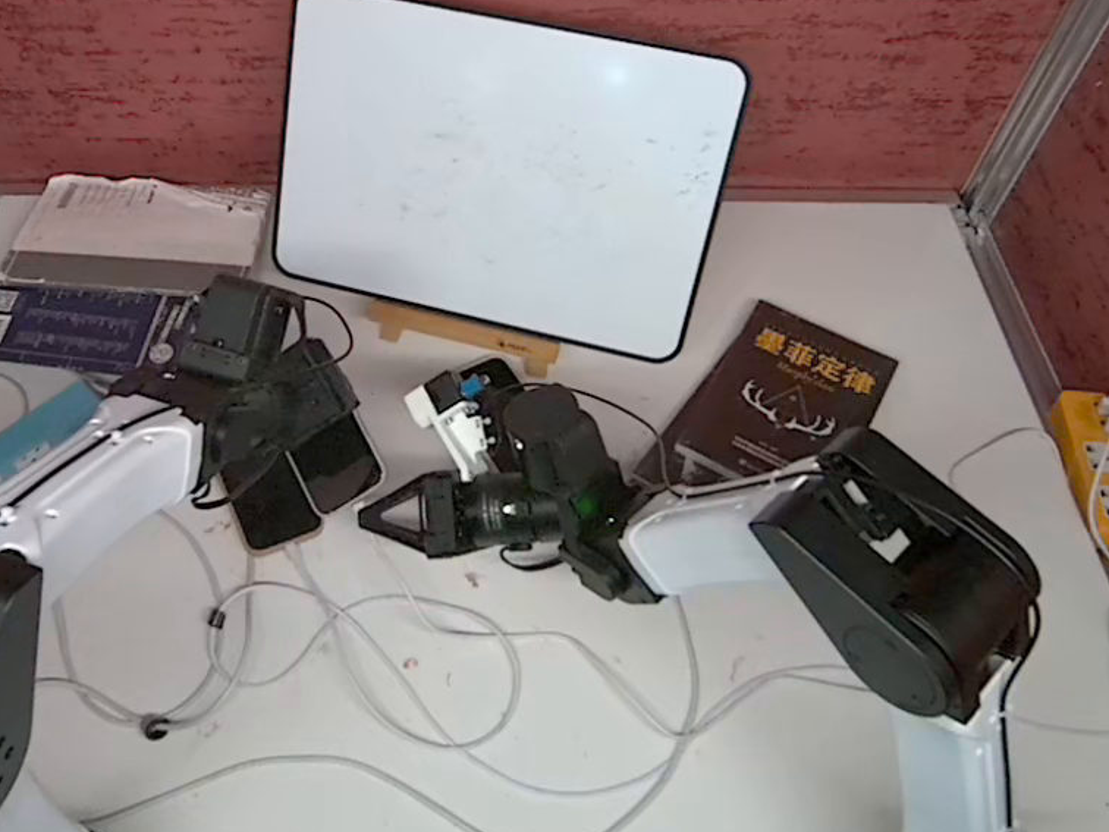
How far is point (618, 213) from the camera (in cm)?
96.8
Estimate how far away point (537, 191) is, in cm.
98.3
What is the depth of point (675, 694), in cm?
87.2
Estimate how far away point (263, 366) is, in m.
0.749
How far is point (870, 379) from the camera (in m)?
1.042
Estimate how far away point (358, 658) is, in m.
0.891
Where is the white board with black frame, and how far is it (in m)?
(544, 179), 0.982 m
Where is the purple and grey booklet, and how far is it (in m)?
(96, 263), 1.119 m
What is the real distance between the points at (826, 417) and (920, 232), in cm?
33.7
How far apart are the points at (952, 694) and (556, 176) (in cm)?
57.0
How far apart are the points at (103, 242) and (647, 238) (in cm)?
58.3
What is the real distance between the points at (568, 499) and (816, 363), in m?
0.410
